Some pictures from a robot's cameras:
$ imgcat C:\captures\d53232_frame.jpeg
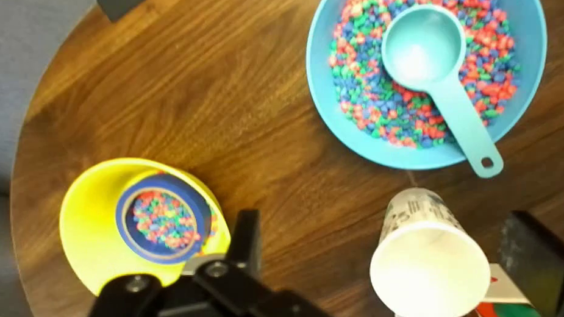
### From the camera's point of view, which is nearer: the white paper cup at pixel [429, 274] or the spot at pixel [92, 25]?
white paper cup at pixel [429, 274]

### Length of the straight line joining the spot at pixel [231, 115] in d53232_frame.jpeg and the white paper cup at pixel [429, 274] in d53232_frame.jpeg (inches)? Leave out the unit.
9.3

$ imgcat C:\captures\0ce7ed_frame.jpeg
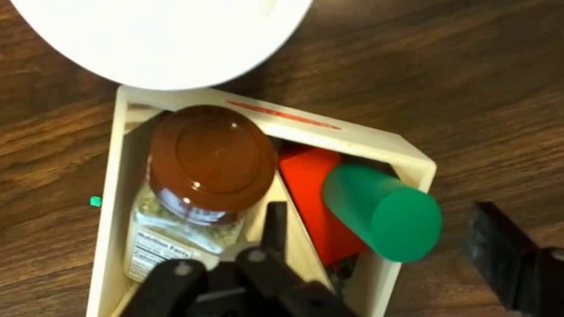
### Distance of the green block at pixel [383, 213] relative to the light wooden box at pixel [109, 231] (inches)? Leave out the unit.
4.5

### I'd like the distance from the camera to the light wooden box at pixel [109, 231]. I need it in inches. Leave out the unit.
7.4

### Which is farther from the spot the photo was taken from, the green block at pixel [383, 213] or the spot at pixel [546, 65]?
spot at pixel [546, 65]

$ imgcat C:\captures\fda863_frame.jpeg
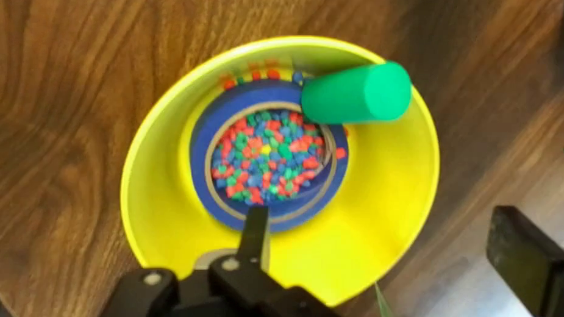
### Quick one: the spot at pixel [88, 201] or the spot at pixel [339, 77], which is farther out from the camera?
spot at pixel [88, 201]

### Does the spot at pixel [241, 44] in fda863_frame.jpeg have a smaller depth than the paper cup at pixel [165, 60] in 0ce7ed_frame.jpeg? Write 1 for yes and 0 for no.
0

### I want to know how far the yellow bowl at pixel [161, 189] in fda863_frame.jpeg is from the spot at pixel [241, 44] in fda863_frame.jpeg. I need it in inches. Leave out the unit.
4.0

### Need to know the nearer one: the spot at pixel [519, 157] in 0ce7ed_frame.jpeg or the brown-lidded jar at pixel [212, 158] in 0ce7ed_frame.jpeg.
brown-lidded jar at pixel [212, 158] in 0ce7ed_frame.jpeg

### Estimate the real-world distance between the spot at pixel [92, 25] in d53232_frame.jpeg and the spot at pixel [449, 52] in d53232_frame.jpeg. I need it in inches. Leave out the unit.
13.1

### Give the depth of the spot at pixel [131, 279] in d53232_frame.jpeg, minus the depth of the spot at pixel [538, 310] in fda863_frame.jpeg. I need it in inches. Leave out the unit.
-0.9

